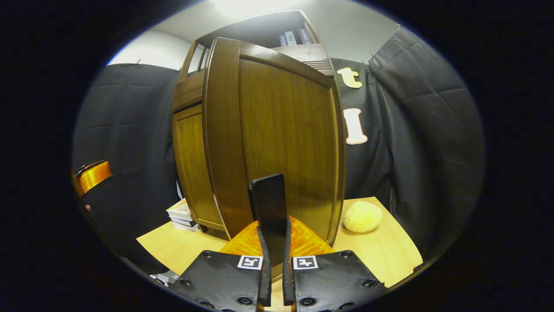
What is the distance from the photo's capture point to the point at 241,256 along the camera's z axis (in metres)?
0.064

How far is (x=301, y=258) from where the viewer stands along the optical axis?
6.5cm

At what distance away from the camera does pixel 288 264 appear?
6.0 centimetres

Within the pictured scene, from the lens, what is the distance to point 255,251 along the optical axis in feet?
0.251

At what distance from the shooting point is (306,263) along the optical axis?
0.057 meters

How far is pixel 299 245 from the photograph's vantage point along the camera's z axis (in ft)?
0.280
